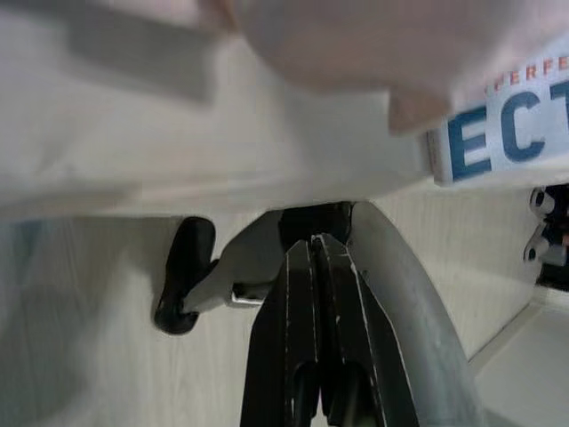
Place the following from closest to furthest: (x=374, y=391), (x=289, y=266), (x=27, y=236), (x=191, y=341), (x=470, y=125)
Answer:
(x=374, y=391) < (x=289, y=266) < (x=470, y=125) < (x=27, y=236) < (x=191, y=341)

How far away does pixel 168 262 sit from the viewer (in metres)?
0.61

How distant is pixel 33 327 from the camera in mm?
516

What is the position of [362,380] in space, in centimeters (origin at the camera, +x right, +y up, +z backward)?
(1.4, -3.0, -6.5)

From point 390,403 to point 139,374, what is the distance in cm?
65.7

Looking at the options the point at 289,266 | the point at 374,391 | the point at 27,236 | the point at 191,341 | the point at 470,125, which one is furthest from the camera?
the point at 191,341

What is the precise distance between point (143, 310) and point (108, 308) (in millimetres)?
56

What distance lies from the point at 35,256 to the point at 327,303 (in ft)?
1.83

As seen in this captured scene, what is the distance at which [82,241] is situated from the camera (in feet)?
1.76

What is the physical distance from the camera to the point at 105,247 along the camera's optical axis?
22.01 inches

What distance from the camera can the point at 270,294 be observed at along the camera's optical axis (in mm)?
83

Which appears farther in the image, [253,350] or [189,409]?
[189,409]

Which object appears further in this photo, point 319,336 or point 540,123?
point 540,123

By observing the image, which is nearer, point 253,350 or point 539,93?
point 253,350

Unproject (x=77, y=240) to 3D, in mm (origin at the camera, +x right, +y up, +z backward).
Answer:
(-305, -38, -534)

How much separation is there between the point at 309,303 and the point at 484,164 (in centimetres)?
18.0

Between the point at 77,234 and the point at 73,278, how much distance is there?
0.07 metres

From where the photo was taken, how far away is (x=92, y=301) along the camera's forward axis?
557mm

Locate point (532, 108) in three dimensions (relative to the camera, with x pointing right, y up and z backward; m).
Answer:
(0.141, 0.061, -0.206)

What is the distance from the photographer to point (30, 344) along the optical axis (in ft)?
1.70

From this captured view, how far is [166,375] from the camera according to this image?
0.65m

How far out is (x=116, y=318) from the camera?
582mm
